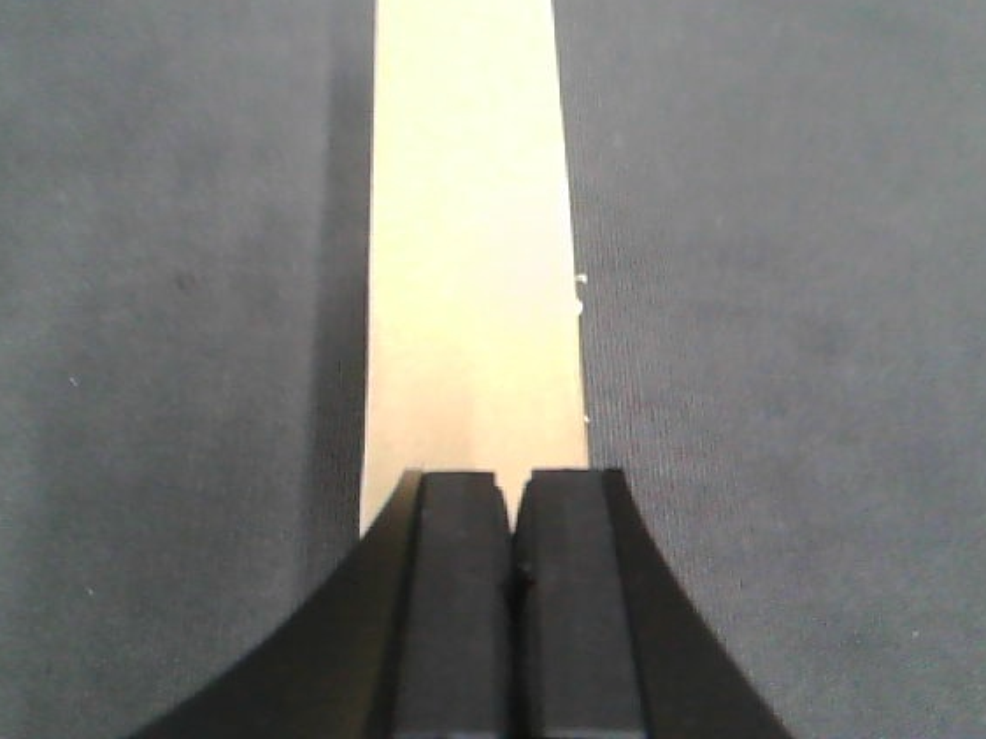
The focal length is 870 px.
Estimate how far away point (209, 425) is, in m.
0.364
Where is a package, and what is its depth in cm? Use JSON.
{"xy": [469, 213], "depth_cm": 23.3}
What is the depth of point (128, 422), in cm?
36.5
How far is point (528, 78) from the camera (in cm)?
25.1
